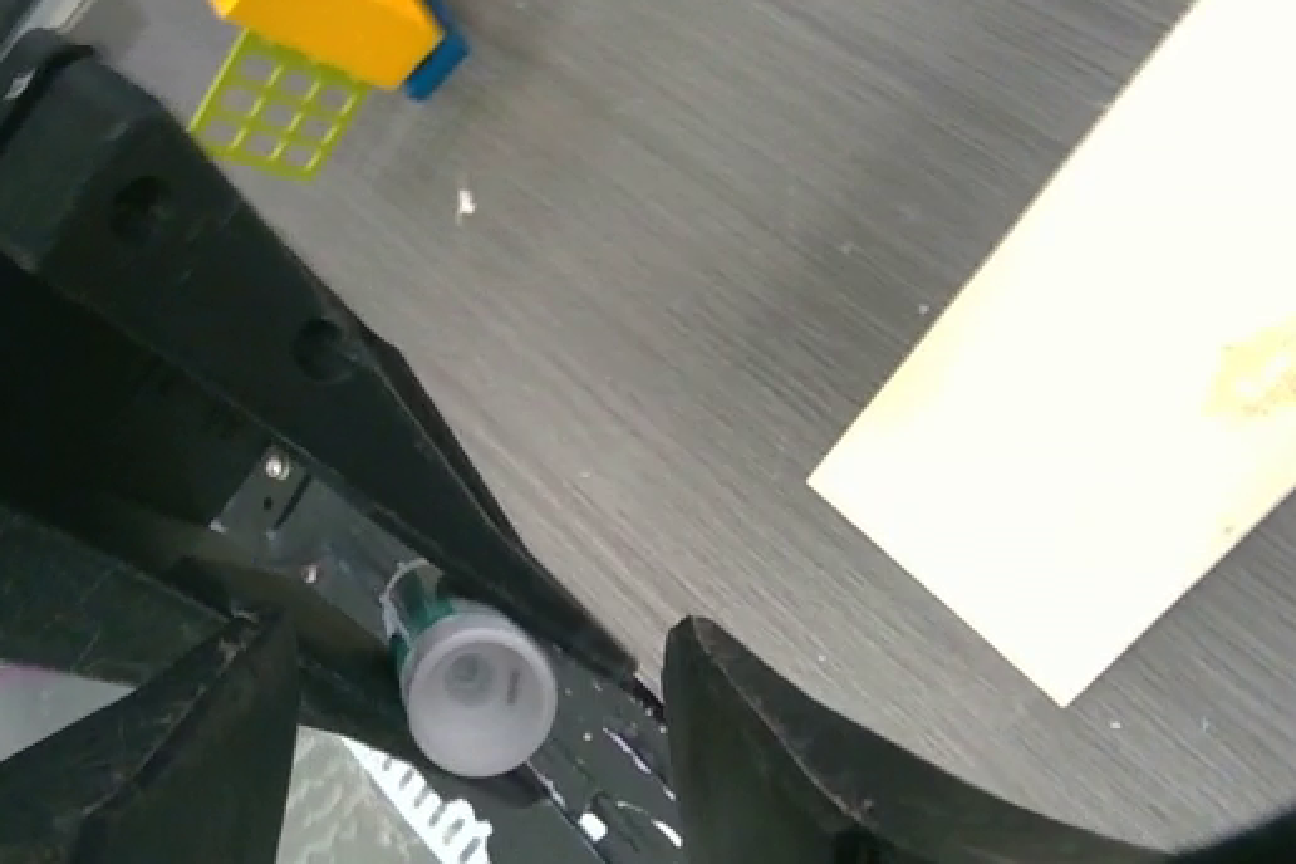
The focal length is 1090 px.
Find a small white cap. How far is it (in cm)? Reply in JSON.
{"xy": [478, 681], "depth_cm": 14.3}
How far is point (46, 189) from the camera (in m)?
0.111
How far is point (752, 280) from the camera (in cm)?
39.3
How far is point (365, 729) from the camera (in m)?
0.160
